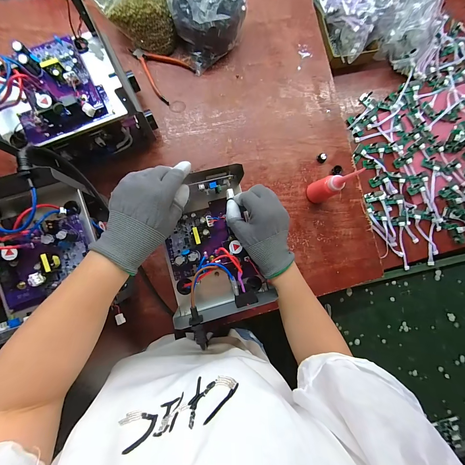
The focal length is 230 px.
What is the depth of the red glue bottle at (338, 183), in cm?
47.8
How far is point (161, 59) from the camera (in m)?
0.510
